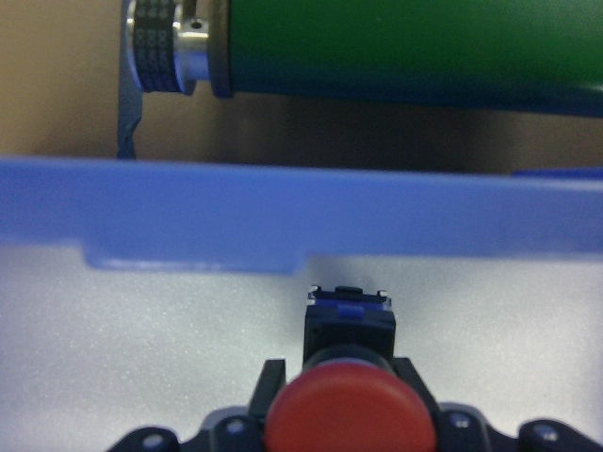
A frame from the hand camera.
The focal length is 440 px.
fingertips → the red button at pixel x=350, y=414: 5.4 centimetres
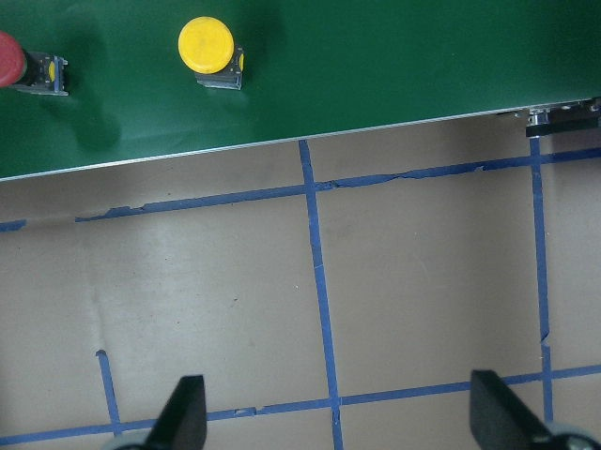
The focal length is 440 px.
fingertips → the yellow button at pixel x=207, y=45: 26.6 centimetres
